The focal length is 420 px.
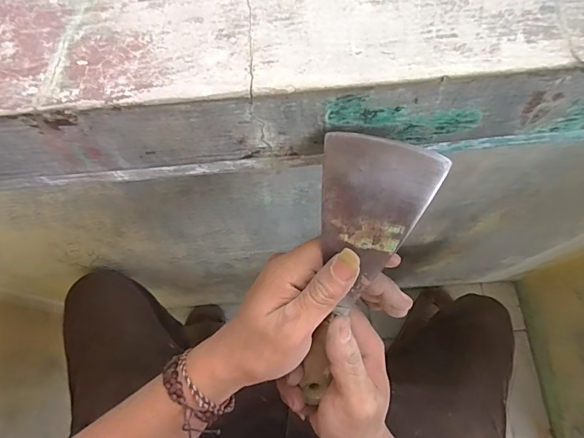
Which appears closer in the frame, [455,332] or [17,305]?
[455,332]

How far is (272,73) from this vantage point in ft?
0.640

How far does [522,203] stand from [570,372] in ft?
1.934

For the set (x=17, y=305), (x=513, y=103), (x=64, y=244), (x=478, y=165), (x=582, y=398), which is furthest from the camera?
(x=582, y=398)

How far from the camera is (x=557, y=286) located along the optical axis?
34.66 inches

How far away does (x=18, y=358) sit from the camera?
700mm

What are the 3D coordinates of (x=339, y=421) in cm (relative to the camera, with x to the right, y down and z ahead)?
(3.1, 12.9, 26.6)

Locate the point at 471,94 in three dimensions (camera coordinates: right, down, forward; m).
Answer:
(0.089, -0.062, 0.207)

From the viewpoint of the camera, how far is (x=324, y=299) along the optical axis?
0.246 m

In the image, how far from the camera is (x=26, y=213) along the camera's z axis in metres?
0.405

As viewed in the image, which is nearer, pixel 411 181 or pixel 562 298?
pixel 411 181

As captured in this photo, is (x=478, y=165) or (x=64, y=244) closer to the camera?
(x=478, y=165)

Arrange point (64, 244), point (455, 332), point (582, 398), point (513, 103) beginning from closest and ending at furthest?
1. point (513, 103)
2. point (64, 244)
3. point (455, 332)
4. point (582, 398)

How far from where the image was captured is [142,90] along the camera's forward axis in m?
0.192

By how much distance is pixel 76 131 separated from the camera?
0.206 meters

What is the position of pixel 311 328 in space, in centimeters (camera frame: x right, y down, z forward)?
(1.1, 6.5, 24.8)

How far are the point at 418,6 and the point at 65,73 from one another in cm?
17.3

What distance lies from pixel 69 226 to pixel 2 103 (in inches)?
11.23

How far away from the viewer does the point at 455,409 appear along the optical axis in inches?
19.38

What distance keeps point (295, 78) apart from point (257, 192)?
0.718 feet

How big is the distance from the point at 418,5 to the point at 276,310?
18.1cm

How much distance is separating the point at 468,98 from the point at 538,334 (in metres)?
0.948

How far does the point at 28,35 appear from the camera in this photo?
204mm
